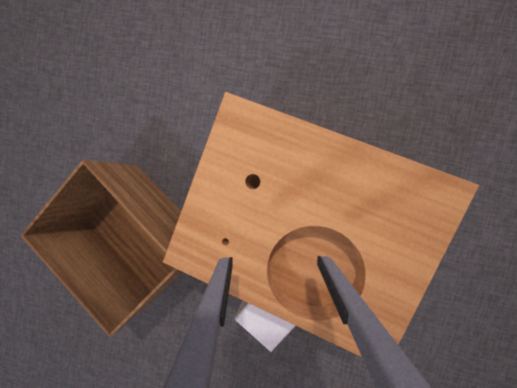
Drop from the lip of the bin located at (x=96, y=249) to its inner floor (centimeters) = 5 cm
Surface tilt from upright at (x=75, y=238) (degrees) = 0 deg
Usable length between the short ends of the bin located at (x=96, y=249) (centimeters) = 10 cm
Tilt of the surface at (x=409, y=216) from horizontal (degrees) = 0 deg
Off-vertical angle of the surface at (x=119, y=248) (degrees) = 88 deg
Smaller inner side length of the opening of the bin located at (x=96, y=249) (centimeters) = 7 cm
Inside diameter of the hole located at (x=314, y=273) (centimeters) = 5 cm
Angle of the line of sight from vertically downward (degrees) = 9 deg
